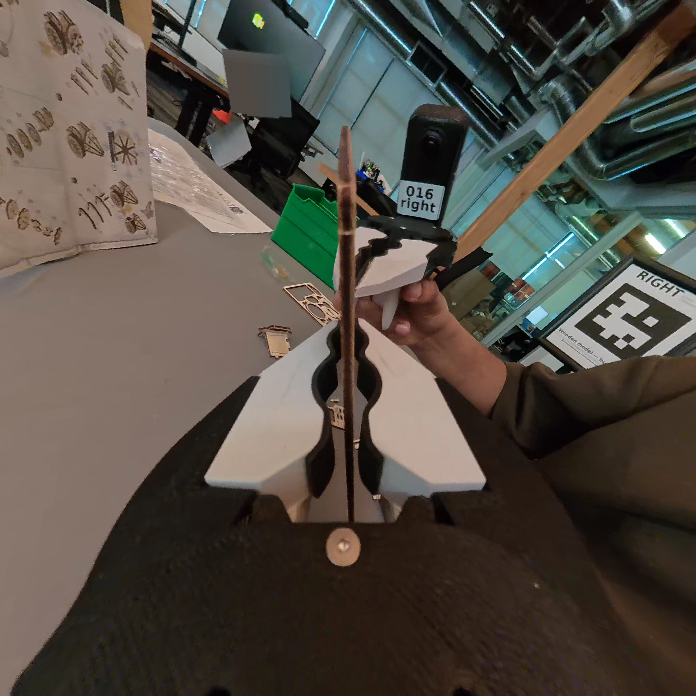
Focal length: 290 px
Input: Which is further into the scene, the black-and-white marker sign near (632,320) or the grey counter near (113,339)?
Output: the black-and-white marker sign
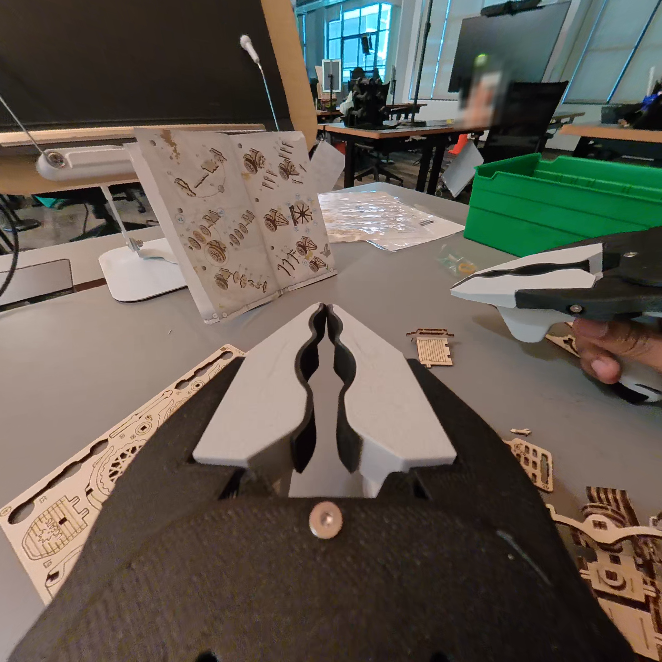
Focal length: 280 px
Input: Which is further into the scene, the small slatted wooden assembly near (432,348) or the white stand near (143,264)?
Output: the white stand
